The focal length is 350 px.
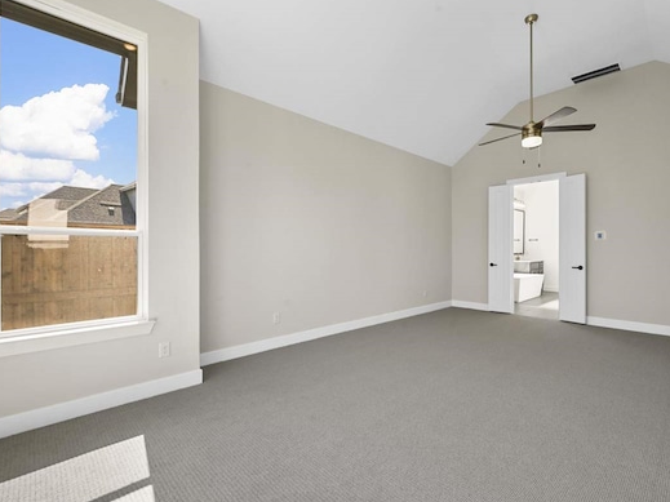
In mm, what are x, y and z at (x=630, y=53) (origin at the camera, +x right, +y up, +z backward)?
(4035, 2690, -4430)

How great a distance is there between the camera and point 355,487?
174cm

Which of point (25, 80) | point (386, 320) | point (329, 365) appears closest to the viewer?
point (25, 80)

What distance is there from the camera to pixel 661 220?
452cm

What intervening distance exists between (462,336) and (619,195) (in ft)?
10.6

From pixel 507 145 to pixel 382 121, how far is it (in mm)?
2572

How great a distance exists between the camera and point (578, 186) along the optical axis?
518 cm

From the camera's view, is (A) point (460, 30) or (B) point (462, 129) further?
(B) point (462, 129)

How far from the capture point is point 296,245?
4465mm

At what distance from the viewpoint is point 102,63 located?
2902mm

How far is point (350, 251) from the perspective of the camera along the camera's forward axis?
510 cm

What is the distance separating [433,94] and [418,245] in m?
2.50

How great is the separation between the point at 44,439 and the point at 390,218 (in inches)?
184

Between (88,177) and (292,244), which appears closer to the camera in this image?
(88,177)

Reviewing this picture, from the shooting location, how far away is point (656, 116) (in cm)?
456

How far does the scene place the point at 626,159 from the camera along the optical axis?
15.8 ft

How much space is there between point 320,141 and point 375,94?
95 centimetres

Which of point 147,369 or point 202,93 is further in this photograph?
point 202,93

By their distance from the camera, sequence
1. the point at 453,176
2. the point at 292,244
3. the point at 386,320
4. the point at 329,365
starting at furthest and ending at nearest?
1. the point at 453,176
2. the point at 386,320
3. the point at 292,244
4. the point at 329,365

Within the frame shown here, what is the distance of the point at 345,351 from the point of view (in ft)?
13.4

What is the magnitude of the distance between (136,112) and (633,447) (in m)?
4.22

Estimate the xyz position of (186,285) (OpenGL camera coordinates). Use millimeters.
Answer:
(-1271, -305, -3160)

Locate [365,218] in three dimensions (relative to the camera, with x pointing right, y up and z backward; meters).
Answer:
(0.50, 0.49, -5.33)
